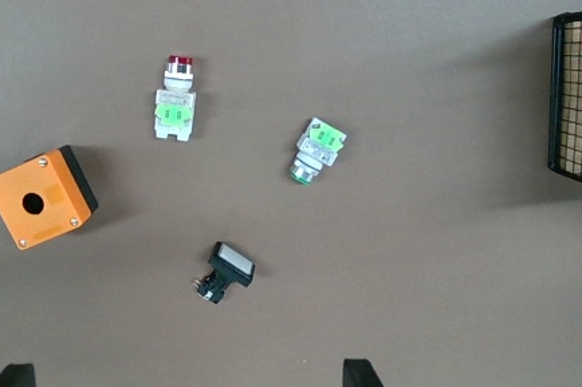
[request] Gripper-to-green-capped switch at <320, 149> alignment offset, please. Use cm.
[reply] right by 10.3; up by 5.9
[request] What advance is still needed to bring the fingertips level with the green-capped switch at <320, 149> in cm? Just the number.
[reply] 35.6
